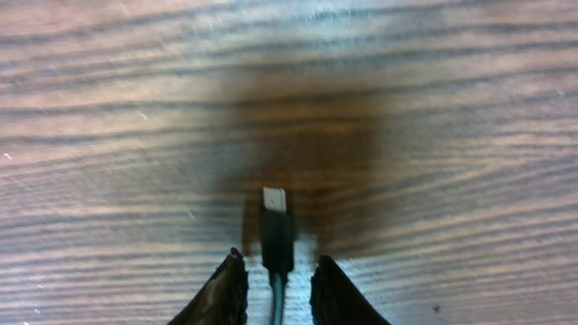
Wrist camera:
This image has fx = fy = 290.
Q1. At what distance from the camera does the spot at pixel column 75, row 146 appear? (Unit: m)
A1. 0.098 m

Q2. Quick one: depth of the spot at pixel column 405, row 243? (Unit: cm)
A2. 9.9 cm

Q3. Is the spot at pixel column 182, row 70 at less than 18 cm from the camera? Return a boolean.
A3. true

